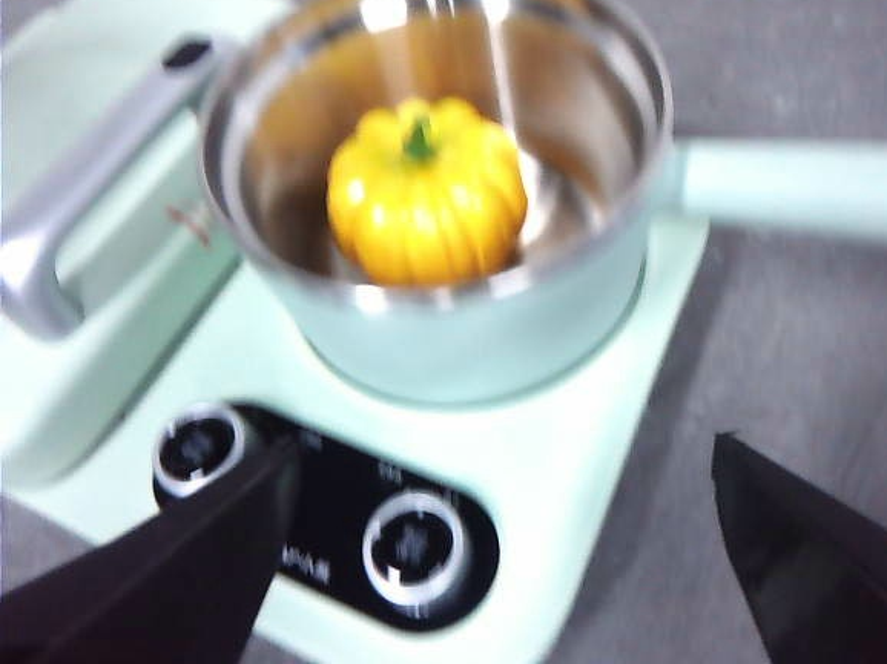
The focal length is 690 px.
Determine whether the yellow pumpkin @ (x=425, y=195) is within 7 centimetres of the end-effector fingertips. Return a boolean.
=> false
